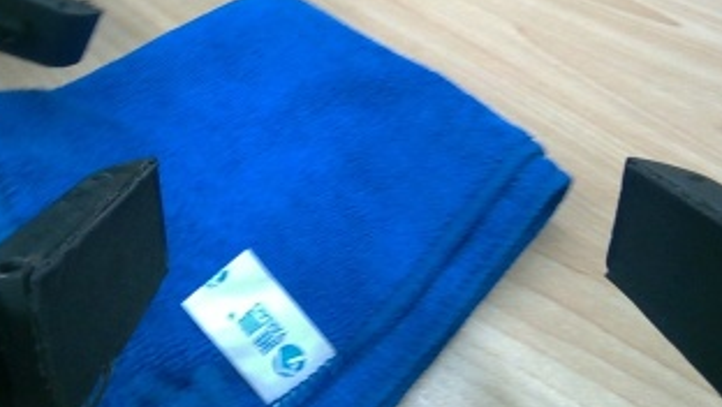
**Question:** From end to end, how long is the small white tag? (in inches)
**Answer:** 1.5

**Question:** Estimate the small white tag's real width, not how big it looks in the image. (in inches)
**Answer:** 0.9

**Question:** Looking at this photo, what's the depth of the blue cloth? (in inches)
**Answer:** 6.6

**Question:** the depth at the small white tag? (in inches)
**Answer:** 5.5

